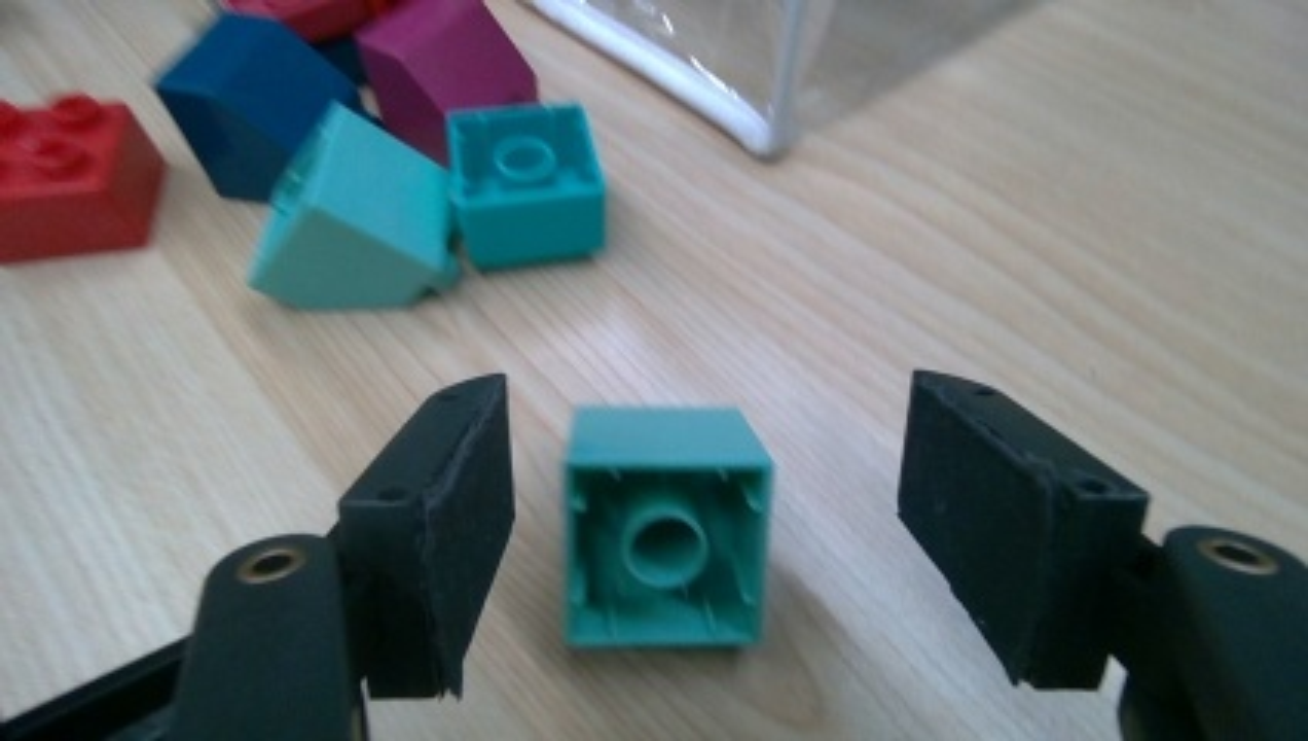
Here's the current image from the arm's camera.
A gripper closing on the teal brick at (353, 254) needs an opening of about 4.5cm.
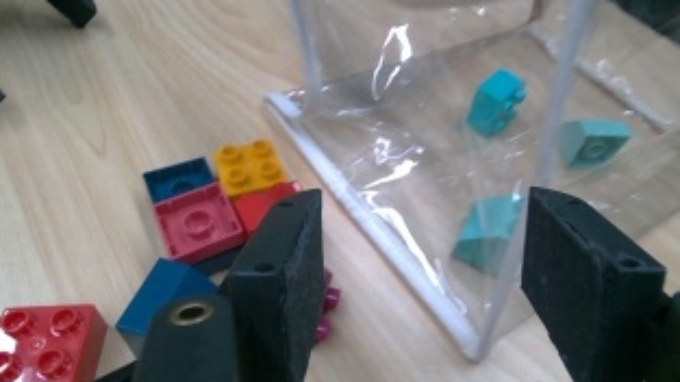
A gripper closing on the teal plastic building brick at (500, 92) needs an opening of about 2.9cm.
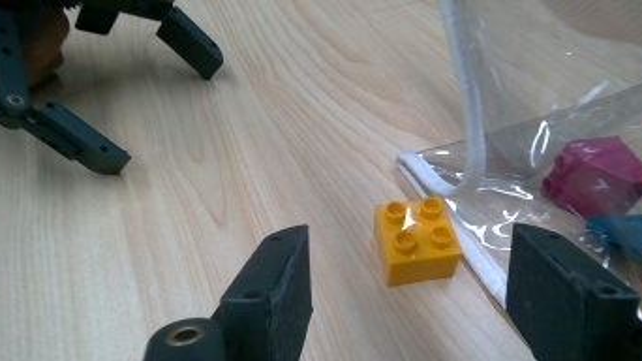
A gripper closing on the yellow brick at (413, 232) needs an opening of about 3.4cm.
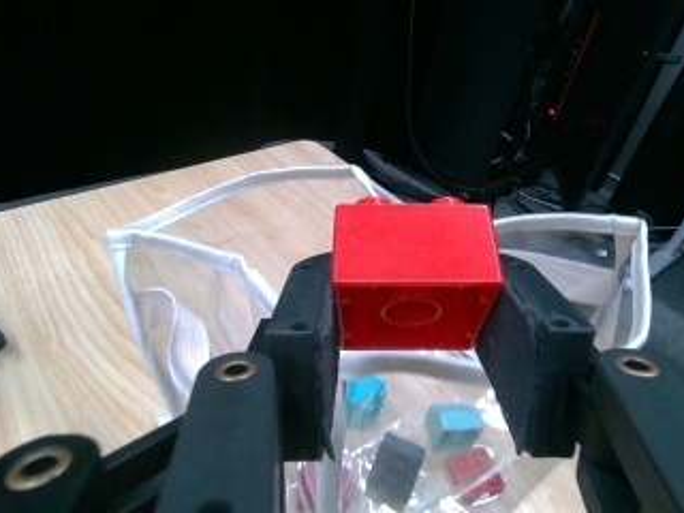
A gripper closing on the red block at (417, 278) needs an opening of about 3.3cm.
